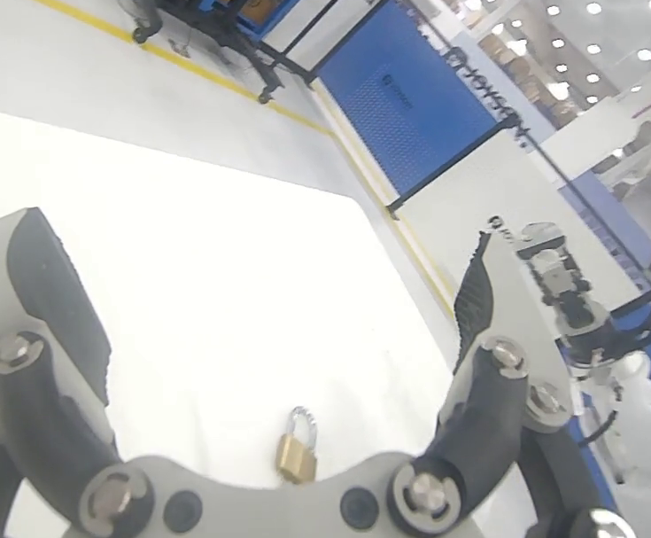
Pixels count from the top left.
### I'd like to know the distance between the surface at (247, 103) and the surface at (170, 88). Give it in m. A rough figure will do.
About 0.7 m

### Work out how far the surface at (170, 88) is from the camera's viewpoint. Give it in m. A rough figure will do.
About 1.8 m

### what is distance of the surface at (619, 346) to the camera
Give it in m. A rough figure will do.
About 0.5 m

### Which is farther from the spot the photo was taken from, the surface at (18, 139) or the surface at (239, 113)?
The surface at (239, 113)

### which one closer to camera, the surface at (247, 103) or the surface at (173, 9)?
The surface at (173, 9)

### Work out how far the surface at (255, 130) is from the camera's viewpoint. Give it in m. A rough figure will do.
About 2.3 m

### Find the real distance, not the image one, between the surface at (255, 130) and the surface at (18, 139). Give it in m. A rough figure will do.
About 2.1 m

